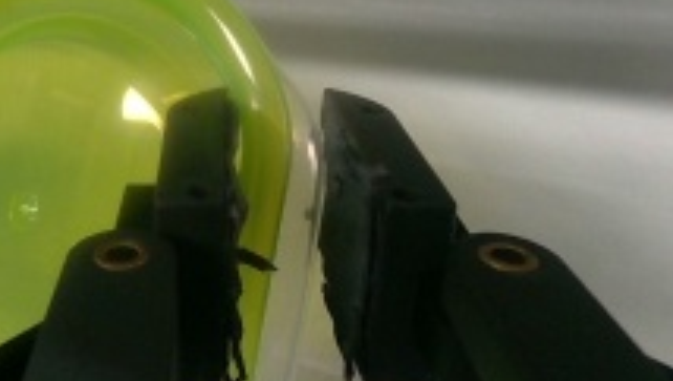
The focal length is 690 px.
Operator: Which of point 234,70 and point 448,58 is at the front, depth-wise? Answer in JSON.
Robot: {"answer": "point 234,70"}
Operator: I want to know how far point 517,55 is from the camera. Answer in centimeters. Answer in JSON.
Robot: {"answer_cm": 18.7}
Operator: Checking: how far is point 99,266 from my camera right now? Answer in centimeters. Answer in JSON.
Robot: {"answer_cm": 6.6}
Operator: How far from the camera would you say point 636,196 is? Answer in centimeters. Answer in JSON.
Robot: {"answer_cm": 16.3}
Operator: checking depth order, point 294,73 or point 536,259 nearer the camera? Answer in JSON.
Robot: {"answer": "point 536,259"}
